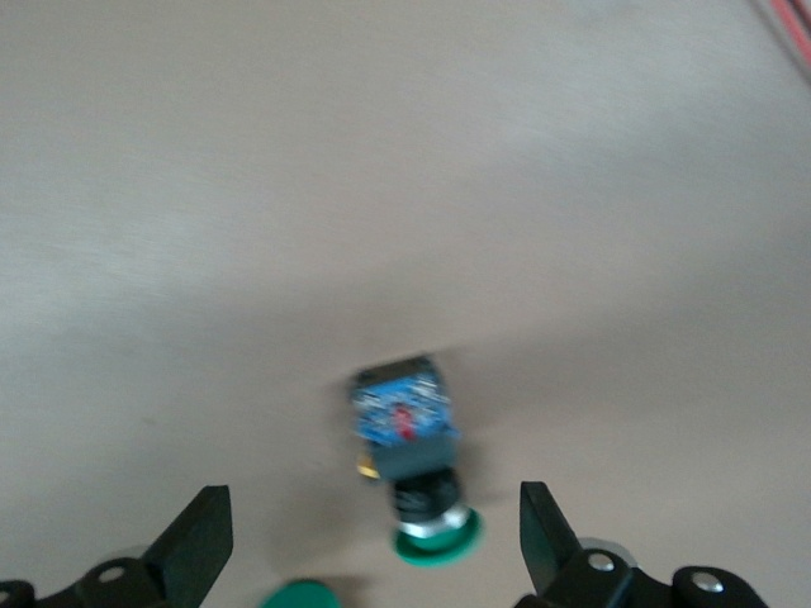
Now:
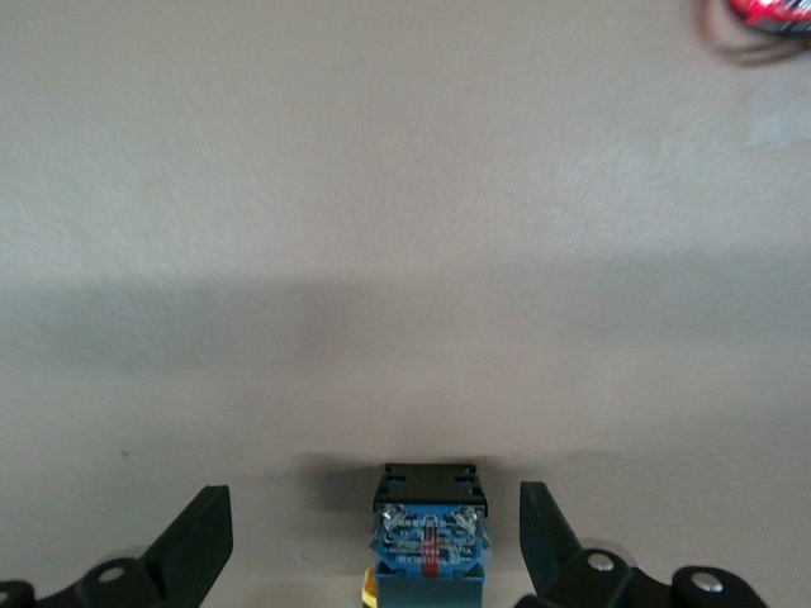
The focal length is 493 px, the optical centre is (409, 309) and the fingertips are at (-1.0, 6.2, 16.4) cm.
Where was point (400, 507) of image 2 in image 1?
[372, 394]
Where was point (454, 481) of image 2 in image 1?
[413, 366]
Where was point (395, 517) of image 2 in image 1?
[370, 402]
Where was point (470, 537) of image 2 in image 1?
[434, 402]
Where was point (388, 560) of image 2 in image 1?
[376, 437]
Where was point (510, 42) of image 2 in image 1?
out of view
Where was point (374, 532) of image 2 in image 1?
[358, 419]
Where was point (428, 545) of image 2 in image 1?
[403, 417]
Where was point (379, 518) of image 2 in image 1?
[358, 407]
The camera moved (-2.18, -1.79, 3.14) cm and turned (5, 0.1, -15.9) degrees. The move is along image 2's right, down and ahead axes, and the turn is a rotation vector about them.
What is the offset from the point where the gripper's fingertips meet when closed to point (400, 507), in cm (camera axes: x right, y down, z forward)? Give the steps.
In image 1: (372, 394)
Lens distortion: small
With the camera's turn undone = (372, 394) rotated by (-5, -0.1, 15.9) degrees = (342, 425)
Parallax in y = 425 - 507 = -82 px
Pixels from centre = 425 - 309 = 116 px
Depth = (focal length * move down - pixels from centre * move ahead) / parallax = (493 * (-1.79) - 116 * 3.14) / (-82) = (-882.47 - 364.24) / (-82) = -1246.71 / (-82) = 15.2 cm
Right of the camera = (x - centre x) * depth / focal length = (400 - 409) * 15.2 / 493 = -0.3 cm
Down from the camera = (y - centre y) * depth / focal length = (507 - 309) * 15.2 / 493 = 6.1 cm
Offset = (right, down, depth) - fingertips = (-0.3, 6.1, 15.2) - (-1.0, 6.2, 16.4) = (0.7, -0.1, -1.2) cm
Between the fingers? yes
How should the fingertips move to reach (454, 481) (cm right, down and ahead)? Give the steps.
In image 1: (413, 366)
Lens distortion: small
With the camera's turn undone = (413, 366) rotated by (-5, -0.1, 15.9) degrees = (390, 408)
Parallax in y = 408 - 481 = -73 px
Pixels from centre = 408 - 309 = 99 px
Depth = (focal length * move down - pixels from centre * move ahead) / parallax = (493 * (-1.79) - 99 * 3.14) / (-73) = (-882.47 - 310.86) / (-73) = -1193.33 / (-73) = 16.3 cm
Right of the camera = (x - centre x) * depth / focal length = (454 - 409) * 16.3 / 493 = 1.5 cm
Down from the camera = (y - centre y) * depth / focal length = (481 - 309) * 16.3 / 493 = 5.7 cm
Offset = (right, down, depth) - fingertips = (1.5, 5.7, 16.3) - (-1.0, 6.2, 16.4) = (2.5, -0.5, -0.1) cm
Between the fingers? maybe
